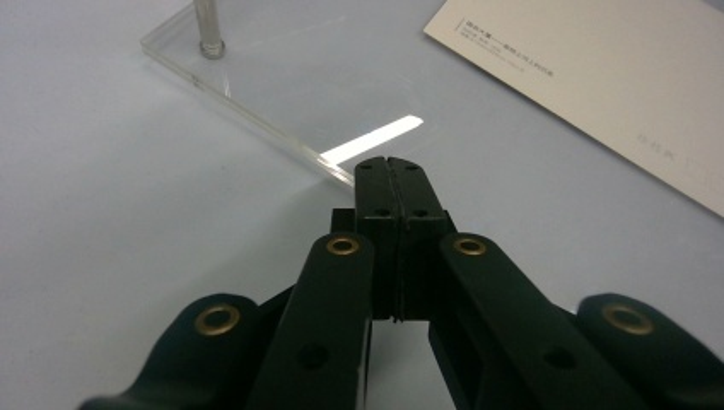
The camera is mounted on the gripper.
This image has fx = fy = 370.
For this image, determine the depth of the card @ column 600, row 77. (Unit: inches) 6.2 in
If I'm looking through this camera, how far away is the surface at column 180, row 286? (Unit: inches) 3.6 in
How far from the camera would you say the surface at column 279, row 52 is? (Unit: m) 0.127 m
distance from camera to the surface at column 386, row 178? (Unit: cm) 8.8 cm
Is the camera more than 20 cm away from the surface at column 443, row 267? no
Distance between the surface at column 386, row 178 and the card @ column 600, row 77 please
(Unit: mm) 128 mm
